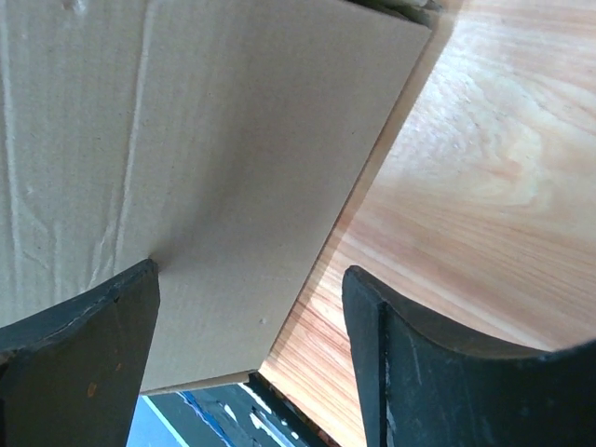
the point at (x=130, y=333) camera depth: 4.5 inches
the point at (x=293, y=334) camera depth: 8.8 inches
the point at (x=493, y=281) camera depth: 5.9 inches
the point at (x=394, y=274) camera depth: 6.9 inches
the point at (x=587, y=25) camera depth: 4.6 inches
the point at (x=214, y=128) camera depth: 4.9 inches
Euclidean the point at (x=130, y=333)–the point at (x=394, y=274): 4.3 inches
